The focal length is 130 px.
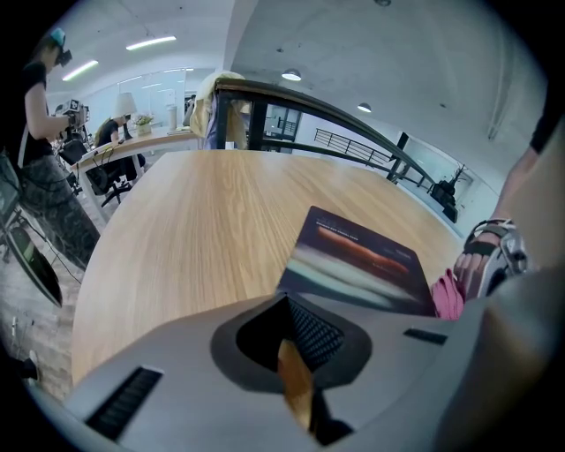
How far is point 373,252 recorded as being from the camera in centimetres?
17.5

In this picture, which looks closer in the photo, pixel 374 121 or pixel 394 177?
pixel 394 177

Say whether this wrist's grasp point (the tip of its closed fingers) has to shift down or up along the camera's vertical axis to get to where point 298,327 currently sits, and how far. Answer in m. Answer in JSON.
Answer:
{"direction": "down", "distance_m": 0.023}

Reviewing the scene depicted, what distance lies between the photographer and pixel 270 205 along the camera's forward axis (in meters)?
0.211

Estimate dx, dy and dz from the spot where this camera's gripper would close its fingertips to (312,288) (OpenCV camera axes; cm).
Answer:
(2.2, 0.8, 1.1)

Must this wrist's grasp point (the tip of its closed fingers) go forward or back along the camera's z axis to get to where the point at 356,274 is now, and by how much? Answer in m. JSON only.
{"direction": "forward", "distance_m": 0.031}

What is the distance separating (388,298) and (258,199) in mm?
233

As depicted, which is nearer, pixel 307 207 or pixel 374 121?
pixel 307 207

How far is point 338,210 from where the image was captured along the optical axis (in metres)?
0.247

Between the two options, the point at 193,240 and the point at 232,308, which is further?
the point at 193,240

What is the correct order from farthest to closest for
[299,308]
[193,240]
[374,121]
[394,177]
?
[374,121] → [394,177] → [193,240] → [299,308]

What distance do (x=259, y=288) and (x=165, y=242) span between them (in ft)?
0.385

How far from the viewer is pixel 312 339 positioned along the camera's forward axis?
7.2 cm

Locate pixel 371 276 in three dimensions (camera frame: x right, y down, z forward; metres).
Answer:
(0.110, 0.064, 0.142)

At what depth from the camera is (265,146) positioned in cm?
57.3

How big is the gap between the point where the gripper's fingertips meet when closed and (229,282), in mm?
56

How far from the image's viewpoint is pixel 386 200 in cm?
37.8

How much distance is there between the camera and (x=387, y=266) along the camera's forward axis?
0.160 metres

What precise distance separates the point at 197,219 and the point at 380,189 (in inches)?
23.87

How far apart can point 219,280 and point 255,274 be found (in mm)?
34

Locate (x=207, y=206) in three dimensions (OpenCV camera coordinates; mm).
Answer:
(-111, -29, 180)

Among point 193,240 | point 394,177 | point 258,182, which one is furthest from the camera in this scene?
point 394,177

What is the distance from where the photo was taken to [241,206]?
7.65 inches

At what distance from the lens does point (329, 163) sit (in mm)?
541

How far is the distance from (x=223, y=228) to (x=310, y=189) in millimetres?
207

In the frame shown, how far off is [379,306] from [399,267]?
9.3 cm

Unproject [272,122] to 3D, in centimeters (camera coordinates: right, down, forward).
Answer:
(-42.9, -443.2, 483.3)
